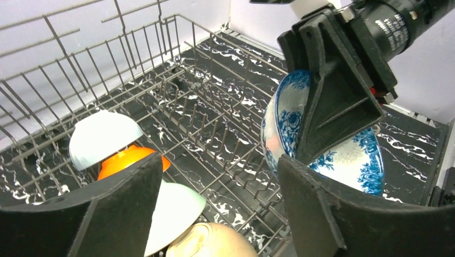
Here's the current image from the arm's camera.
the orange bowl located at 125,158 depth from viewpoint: 34.0 centimetres.
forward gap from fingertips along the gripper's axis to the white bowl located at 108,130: 14.5 centimetres.
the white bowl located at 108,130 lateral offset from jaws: Left by 17.6 centimetres.
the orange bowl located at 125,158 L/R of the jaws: Left.
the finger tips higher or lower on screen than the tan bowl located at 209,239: Higher.
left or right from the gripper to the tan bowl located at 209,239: Left.
